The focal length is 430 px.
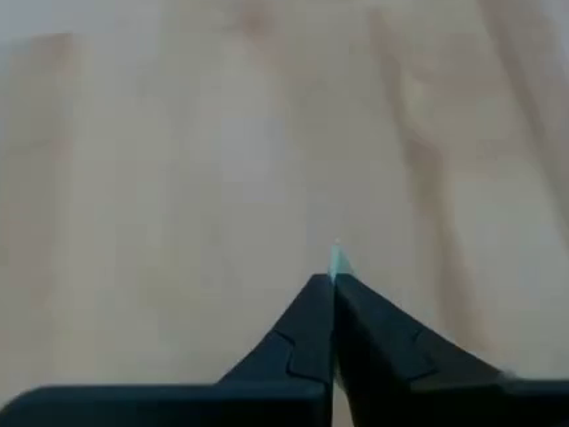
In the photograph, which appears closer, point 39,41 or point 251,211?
point 251,211

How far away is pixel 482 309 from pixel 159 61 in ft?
0.531

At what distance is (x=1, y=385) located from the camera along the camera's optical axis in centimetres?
14.8

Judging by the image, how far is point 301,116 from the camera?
17.1 centimetres

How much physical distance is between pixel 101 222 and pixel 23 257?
3.2 centimetres

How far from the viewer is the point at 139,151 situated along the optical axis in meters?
0.173

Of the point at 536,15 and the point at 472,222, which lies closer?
the point at 472,222

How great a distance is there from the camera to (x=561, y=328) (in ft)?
0.441

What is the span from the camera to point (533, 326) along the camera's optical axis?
13.6cm

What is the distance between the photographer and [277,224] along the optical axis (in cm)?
15.7

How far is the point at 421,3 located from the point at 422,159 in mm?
75

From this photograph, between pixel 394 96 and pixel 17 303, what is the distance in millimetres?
163

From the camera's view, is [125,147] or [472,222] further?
[125,147]

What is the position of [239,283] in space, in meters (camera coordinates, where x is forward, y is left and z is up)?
(0.151, 0.016, -0.024)

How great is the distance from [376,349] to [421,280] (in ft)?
0.263

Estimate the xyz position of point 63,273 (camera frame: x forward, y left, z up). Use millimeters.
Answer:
(159, 82, -22)

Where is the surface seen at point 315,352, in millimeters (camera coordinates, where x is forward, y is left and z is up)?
(67, -5, -21)

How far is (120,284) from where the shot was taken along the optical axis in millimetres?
156

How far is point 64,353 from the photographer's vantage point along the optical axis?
0.490ft

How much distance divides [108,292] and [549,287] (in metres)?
0.152

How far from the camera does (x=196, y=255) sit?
6.15 inches

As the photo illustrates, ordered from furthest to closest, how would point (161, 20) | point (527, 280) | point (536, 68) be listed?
point (161, 20)
point (536, 68)
point (527, 280)

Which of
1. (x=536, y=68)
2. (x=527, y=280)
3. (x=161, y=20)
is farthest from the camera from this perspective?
(x=161, y=20)
